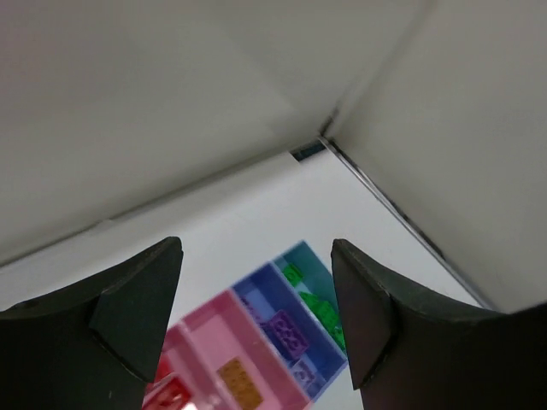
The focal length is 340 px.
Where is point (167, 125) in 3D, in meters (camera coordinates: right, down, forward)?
(-0.126, -0.104, 0.423)

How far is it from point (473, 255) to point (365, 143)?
360 millimetres

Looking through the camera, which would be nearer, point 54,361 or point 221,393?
point 54,361

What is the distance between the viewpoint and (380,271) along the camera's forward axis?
4.03 inches

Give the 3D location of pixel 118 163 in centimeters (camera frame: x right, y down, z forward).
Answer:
(-18.6, -5.6, 41.7)

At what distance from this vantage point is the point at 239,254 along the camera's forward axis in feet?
1.786

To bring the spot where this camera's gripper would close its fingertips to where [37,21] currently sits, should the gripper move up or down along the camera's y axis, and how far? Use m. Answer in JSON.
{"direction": "up", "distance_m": 0.149}

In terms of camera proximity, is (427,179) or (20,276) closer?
(20,276)

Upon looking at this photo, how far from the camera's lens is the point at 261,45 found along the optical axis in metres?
0.423

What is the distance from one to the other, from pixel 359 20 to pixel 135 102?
386 millimetres

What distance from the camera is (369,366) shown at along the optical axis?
0.307ft

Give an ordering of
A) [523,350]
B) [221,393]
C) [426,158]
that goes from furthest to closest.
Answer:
[426,158] → [221,393] → [523,350]

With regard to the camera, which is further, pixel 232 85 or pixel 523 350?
pixel 232 85

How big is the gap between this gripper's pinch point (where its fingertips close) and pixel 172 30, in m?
0.264

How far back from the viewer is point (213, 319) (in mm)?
465

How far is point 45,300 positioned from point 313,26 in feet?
1.605

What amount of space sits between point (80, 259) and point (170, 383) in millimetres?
204

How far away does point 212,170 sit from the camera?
1.977 ft

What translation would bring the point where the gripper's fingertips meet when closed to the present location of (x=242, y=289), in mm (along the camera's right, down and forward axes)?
(-31, 103, 349)

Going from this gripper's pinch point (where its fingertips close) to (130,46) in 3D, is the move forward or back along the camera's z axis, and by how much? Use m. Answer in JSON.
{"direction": "forward", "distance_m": 0.151}

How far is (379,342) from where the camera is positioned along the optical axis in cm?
8.5

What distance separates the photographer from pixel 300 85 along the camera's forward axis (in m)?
0.576

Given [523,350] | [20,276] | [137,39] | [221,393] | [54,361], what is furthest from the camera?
[20,276]

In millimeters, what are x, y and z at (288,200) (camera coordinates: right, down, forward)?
(41, -15, 655)

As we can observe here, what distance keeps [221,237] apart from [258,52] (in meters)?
0.283

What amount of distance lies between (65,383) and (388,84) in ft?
2.632

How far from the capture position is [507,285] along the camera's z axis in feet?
2.397
